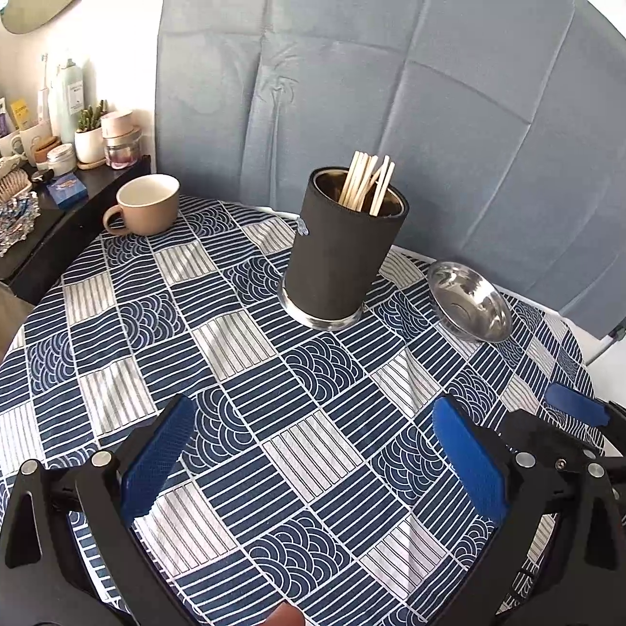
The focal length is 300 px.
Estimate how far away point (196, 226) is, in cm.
43.6
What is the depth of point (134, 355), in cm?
28.0
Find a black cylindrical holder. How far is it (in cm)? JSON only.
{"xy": [341, 248], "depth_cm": 27.9}
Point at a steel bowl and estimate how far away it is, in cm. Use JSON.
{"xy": [472, 309], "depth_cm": 45.1}
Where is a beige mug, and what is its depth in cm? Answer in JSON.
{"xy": [156, 212], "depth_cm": 36.0}
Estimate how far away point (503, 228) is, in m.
0.42
